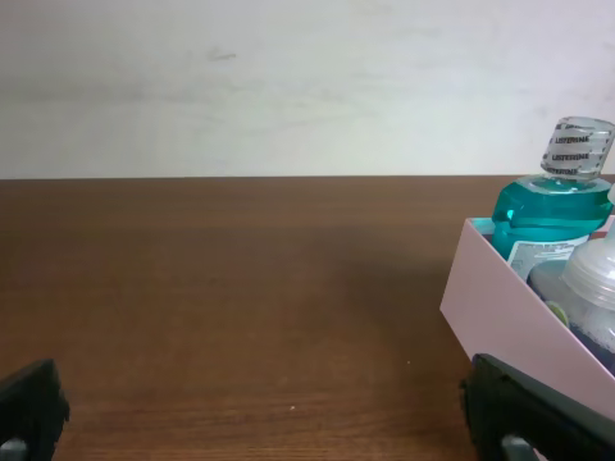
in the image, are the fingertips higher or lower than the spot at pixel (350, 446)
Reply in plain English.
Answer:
The fingertips are higher in the image.
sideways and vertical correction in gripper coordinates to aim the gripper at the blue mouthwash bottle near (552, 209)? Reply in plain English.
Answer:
Go 190 millimeters to the right and 36 millimeters down.
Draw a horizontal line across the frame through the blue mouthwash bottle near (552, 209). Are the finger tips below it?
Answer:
Yes.
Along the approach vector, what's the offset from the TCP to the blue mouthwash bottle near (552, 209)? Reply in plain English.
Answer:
I'd say 183 millimeters.
